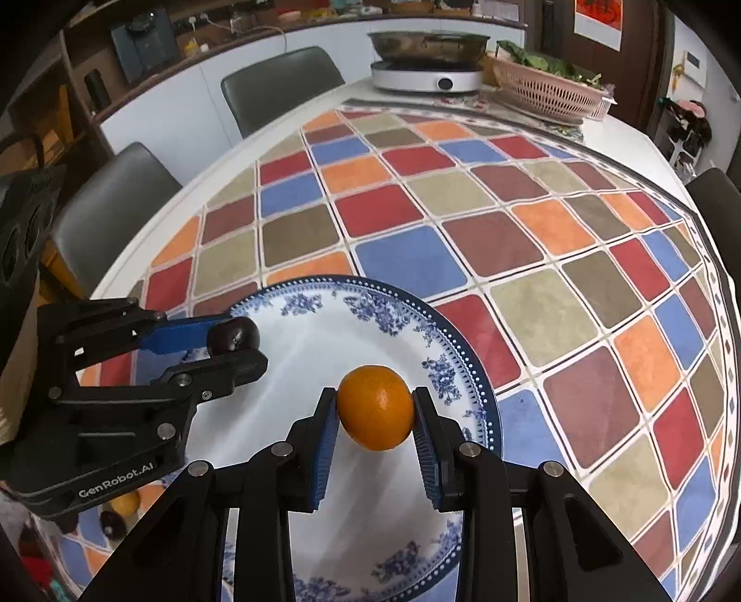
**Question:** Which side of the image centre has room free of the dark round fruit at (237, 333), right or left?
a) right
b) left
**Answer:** a

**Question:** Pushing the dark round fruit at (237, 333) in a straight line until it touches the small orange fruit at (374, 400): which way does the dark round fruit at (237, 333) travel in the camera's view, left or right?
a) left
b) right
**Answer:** b

